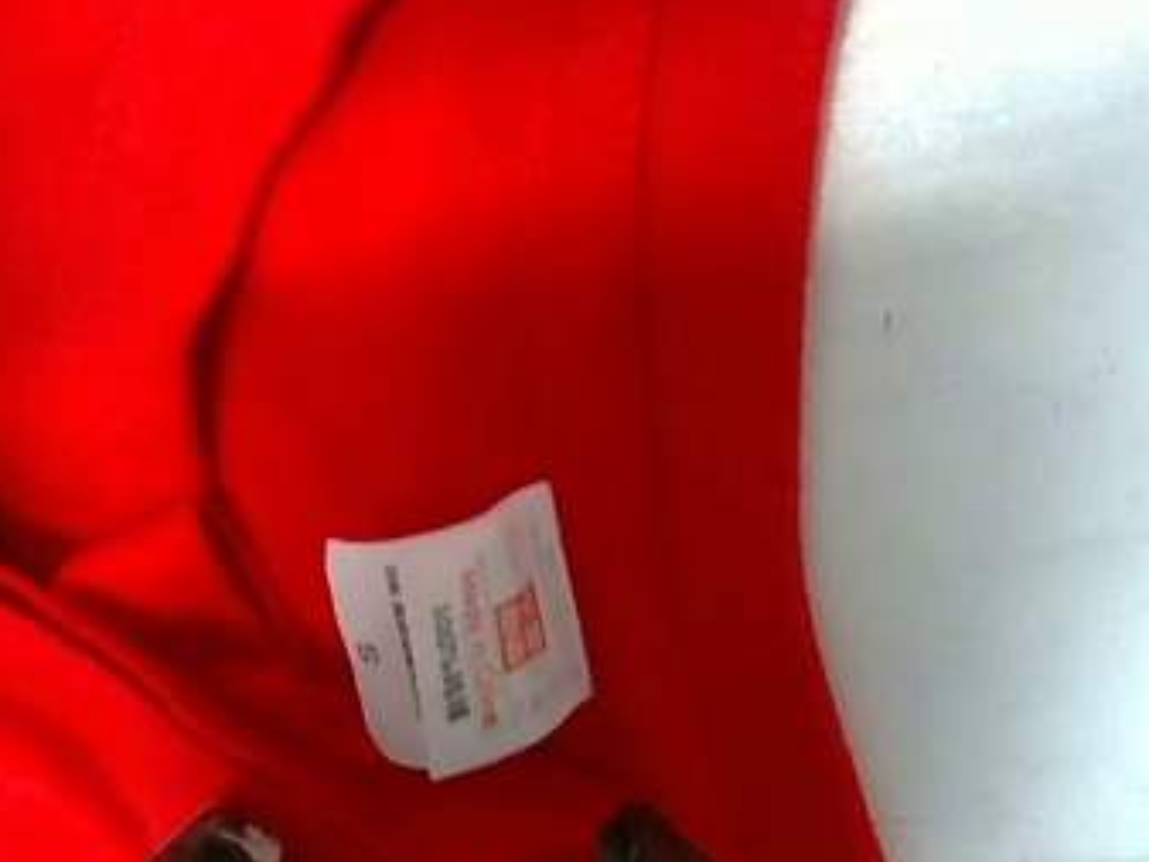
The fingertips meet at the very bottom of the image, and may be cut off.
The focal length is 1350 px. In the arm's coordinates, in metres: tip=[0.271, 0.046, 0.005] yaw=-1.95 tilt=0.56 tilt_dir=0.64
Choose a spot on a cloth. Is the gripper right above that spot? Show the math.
Cloth: at (236, 185)
Spot straight below the gripper: (418, 834)
Offset right in the picture ≈ -0.027 m
Offset up in the picture ≈ 0.065 m
Picture right, in the arm's axes = (cos(yaw), sin(yaw)) = (cos(-1.95), sin(-1.95)) = (-0.370, -0.929)
Picture up, in the arm's axes = (-sin(yaw), cos(yaw)) = (0.929, -0.370)
Move = offset right × picture right + offset up × picture up = -0.027 × (-0.370, -0.929) + 0.065 × (0.929, -0.370) = (0.070, 0.001) m
Goal = tip + move = (0.271, 0.046) + (0.070, 0.001) = (0.341, 0.047) m
Length of the move = √(0.070² + 0.001²) = 0.070 m
Lined up (within 0.02 m)? 0.070 ≥ 0.02, so no
